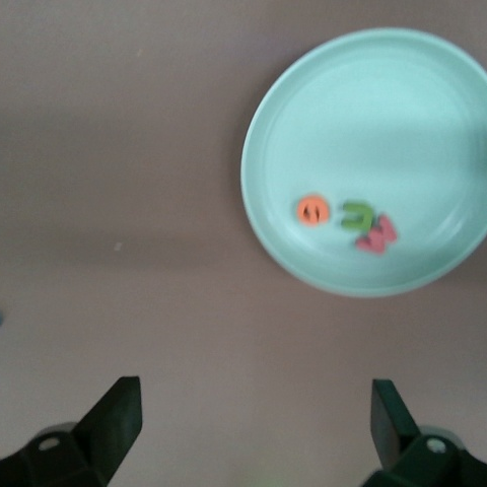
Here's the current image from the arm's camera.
- the green plate width across: 0.200 meters.
- range to the green plate: 0.289 meters.
